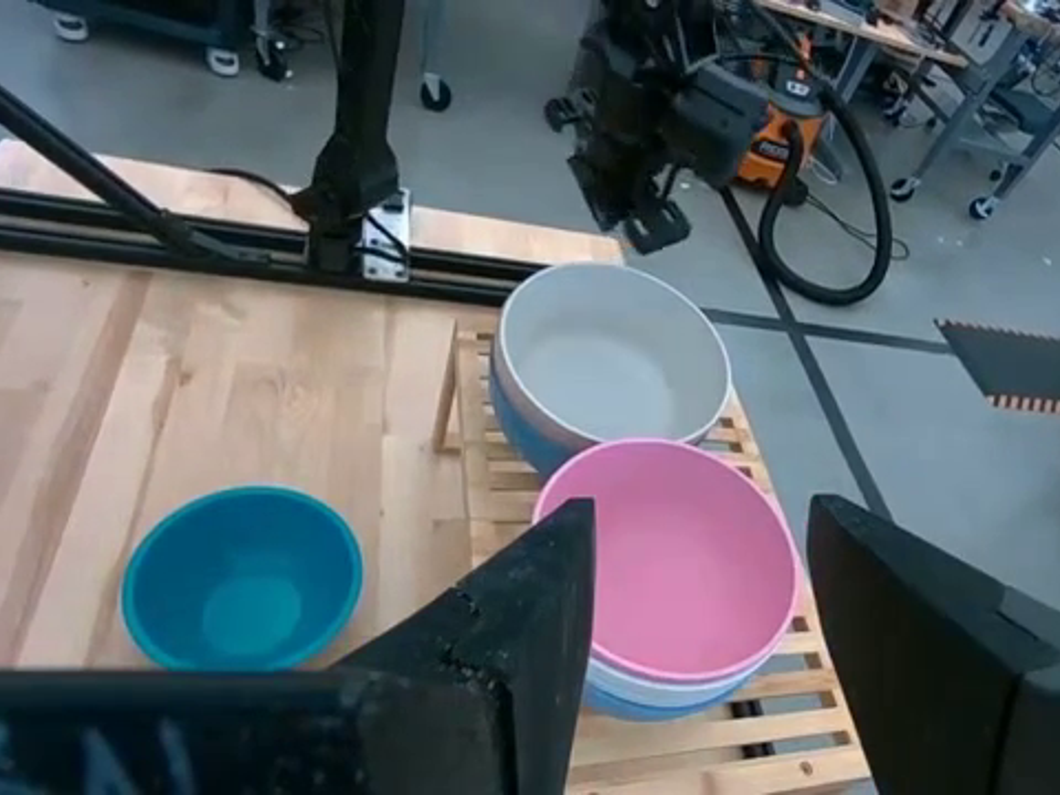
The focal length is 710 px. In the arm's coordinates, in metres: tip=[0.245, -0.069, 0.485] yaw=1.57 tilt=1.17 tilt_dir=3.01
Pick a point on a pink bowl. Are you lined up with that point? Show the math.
Pink bowl: at (698, 564)
Spot straight below the gripper: below the picture
Error right in the picture ≈ 0.119 m
Error up in the picture ≈ 0.175 m
Picture right, in the arm's axes = (cos(yaw), sin(yaw)) = (cos(1.57), sin(1.57)) = (0.001, 1.000)
Picture up, in the arm's axes = (-sin(yaw), cos(yaw)) = (-1.000, 0.001)
Move = error right * picture right + error up * picture up = 0.119 * (0.001, 1.000) + 0.175 * (-1.000, 0.001) = (-0.175, 0.119) m
New position = tip + move = (0.245, -0.069) + (-0.175, 0.119) = (0.070, 0.050) m
Distance to move = sqrt((-0.175)^2 + 0.119^2) = 0.212 m
Lined up (within 0.02 m)? 0.212 >= 0.02, so no
